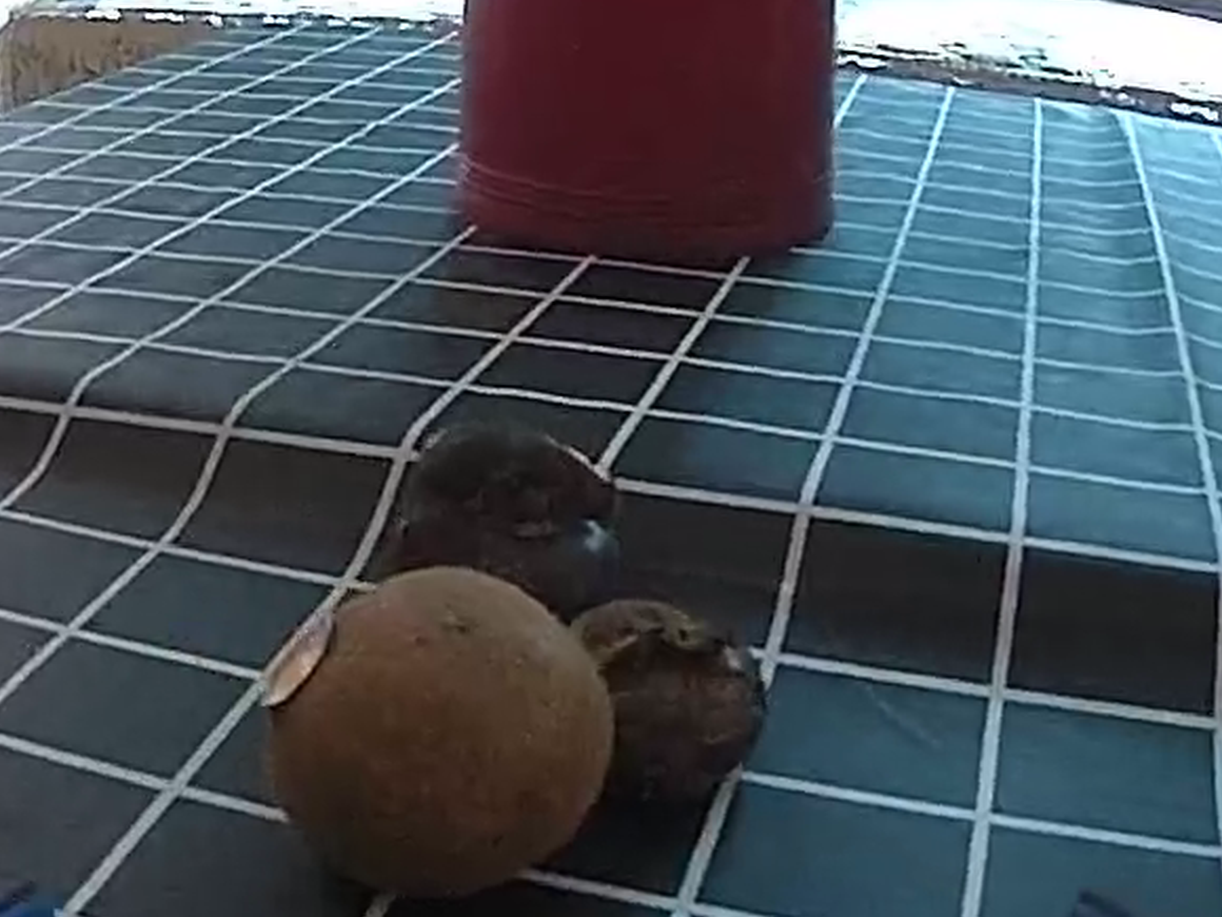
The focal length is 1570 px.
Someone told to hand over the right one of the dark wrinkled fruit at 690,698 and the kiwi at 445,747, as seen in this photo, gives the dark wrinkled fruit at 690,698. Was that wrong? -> no
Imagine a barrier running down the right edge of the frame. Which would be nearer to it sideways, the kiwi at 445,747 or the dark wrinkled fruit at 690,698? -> the dark wrinkled fruit
